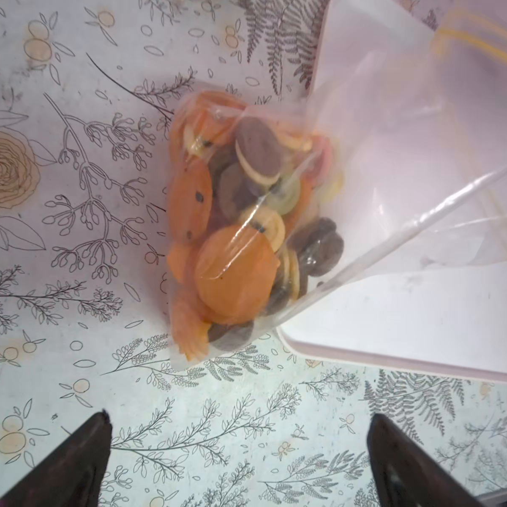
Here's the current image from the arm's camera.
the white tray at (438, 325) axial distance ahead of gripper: 15 cm.
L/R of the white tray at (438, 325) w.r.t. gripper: Right.
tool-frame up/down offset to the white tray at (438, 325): Down: 8 cm.
